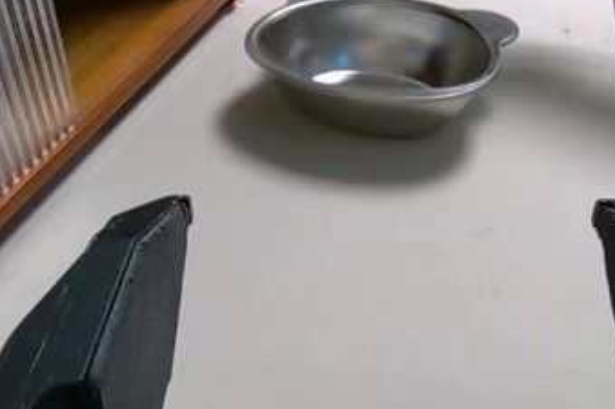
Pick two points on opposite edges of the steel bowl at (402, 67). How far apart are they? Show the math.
Actual span ≈ 13.8 cm
Edge pixels: (244, 39), (490, 83)
Span in pixels = √((490 − 244)² + (83 − 39)²) = 250 px
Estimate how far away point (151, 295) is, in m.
0.088
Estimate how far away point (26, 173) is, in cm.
32.6
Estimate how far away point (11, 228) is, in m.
0.324
